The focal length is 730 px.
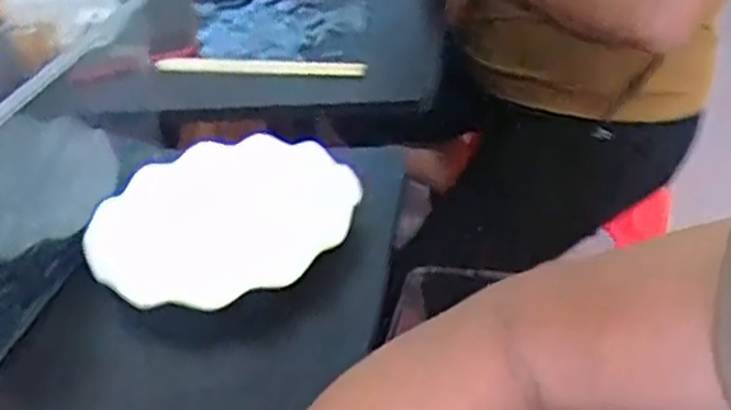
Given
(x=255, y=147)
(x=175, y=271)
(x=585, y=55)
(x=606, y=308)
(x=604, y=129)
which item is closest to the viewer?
(x=606, y=308)

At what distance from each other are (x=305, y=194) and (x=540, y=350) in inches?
10.36

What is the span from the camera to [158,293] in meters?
0.515

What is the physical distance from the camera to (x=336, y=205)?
1.710 feet

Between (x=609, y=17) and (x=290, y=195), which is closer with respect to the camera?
(x=290, y=195)

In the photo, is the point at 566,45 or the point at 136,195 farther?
the point at 566,45

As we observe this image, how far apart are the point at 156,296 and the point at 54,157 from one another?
0.459ft

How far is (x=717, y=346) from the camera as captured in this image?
0.263 meters

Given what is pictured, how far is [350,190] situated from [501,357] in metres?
0.223

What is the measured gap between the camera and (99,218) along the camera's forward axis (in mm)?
559

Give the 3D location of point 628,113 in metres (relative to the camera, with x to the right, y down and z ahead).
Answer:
(0.327, -0.113, 0.911)

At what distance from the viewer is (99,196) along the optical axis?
22.03 inches

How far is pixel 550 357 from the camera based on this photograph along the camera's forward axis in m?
0.329

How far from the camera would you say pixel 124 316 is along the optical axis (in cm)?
46.9

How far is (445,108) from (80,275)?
673 mm

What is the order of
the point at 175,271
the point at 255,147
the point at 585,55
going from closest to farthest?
the point at 175,271 → the point at 255,147 → the point at 585,55

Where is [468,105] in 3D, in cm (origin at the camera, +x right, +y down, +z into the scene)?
(14.3, -14.0, 102.3)

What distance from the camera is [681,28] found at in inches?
35.65

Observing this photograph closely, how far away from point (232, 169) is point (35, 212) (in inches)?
6.10

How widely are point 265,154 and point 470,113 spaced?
1.696 feet

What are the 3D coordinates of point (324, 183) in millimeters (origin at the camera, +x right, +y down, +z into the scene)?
(-31, -16, 548)

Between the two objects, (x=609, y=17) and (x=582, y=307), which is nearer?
(x=582, y=307)

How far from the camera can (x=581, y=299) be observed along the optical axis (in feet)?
1.079
